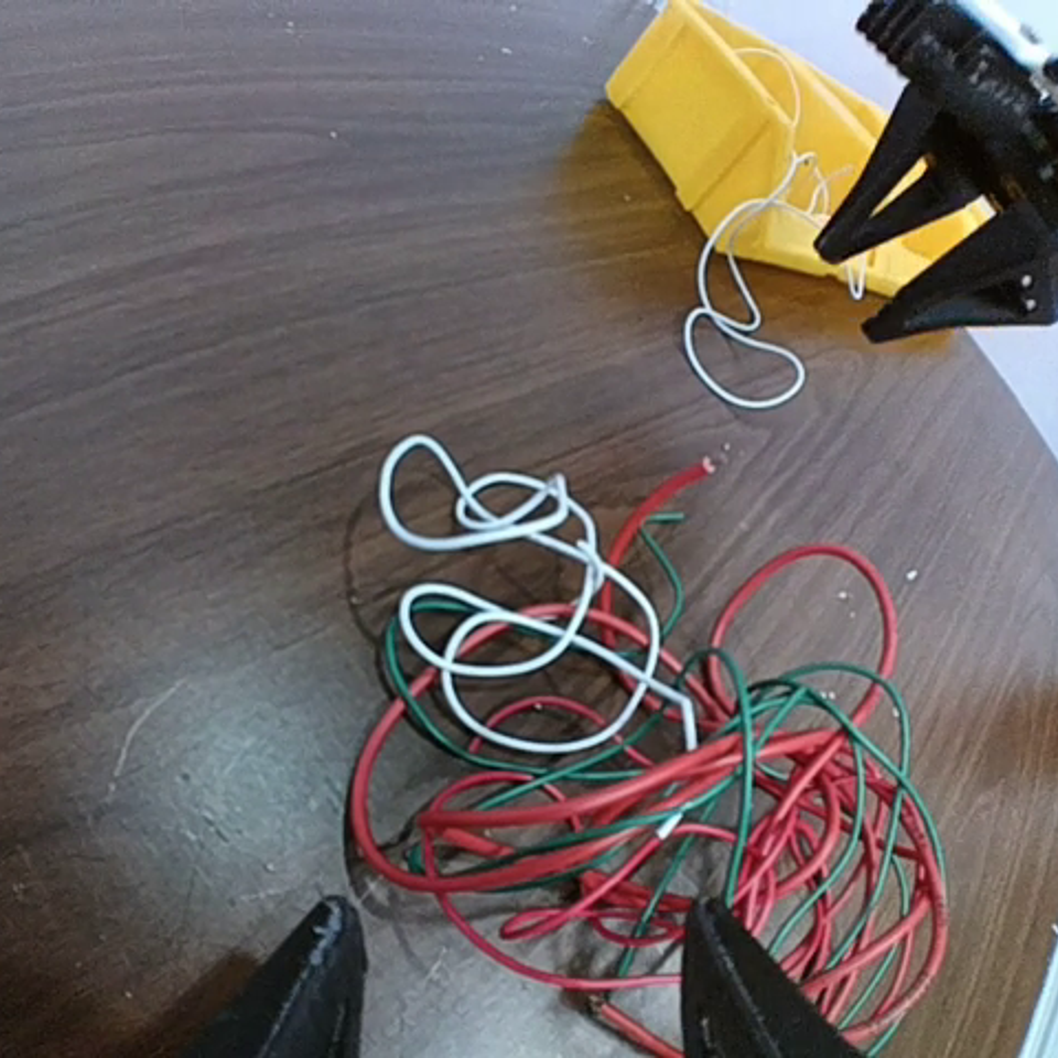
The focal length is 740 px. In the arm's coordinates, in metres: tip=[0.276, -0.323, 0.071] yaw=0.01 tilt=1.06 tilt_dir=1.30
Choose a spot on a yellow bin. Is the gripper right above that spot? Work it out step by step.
Yellow bin: pixel (699, 89)
Spot straight below the gripper: (391, 944)
Offset right in the picture ≈ 0.100 m
Offset up in the picture ≈ 0.373 m
Picture right, in the arm's axes = (cos(yaw), sin(yaw)) = (cos(0.01), sin(0.01)) = (1.000, 0.010)
Picture up, in the arm's axes = (-sin(yaw), cos(yaw)) = (-0.010, 1.000)
Move = offset right · picture right + offset up · picture up = 0.100 · (1.000, 0.010) + 0.373 · (-0.010, 1.000) = (0.096, 0.374) m
New position = tip + move = (0.276, -0.323) + (0.096, 0.374) = (0.372, 0.051) m
Length of the move = √(0.096² + 0.374²) = 0.386 m
Lined up (within 0.02 m)? 0.386 ≥ 0.02, so no
